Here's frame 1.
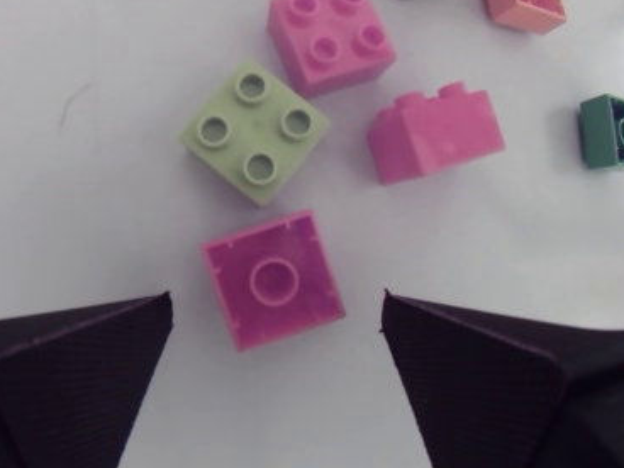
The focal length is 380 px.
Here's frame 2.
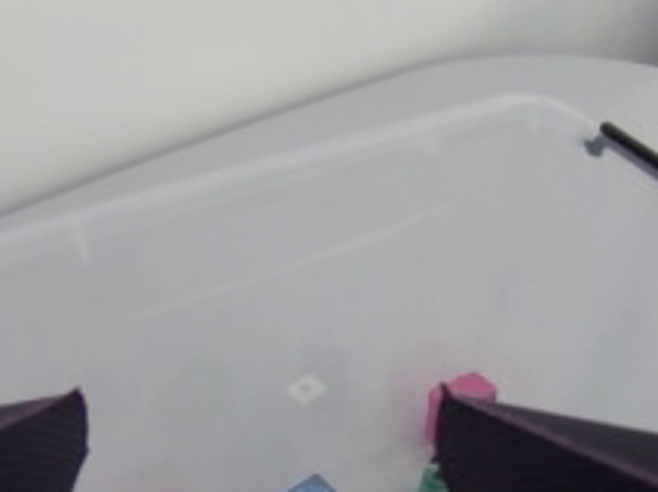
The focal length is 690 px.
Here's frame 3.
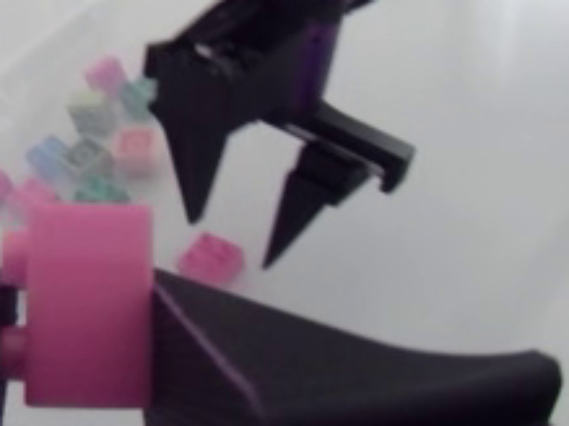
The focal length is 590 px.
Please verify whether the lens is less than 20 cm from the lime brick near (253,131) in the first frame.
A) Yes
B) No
A) Yes
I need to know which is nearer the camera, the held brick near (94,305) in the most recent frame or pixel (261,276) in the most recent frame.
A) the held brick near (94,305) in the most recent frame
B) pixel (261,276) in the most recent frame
A) the held brick near (94,305) in the most recent frame
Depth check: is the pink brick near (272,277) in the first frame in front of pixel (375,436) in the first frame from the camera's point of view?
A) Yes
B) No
A) Yes
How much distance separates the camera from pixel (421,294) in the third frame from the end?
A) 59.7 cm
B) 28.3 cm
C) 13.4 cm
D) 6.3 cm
C) 13.4 cm
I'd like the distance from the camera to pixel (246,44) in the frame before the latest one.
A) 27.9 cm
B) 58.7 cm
B) 58.7 cm
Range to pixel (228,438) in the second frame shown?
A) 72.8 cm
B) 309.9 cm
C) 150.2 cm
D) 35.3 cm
D) 35.3 cm
